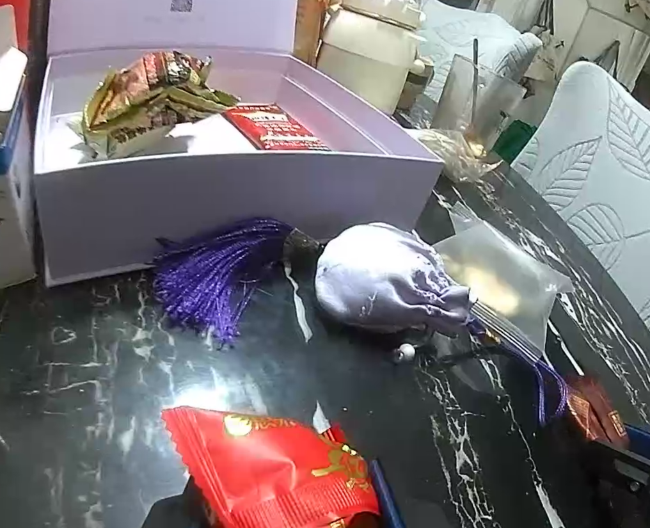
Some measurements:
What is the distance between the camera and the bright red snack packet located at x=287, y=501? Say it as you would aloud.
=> Seven centimetres.
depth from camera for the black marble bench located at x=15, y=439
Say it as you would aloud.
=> Eleven centimetres.
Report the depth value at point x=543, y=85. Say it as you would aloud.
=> One hundred ninety-eight centimetres.
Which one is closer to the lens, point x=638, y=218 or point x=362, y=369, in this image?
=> Point x=362, y=369.
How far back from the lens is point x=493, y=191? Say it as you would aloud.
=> Forty-two centimetres.
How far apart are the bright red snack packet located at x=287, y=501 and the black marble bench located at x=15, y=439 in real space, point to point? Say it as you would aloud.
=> Eleven centimetres.
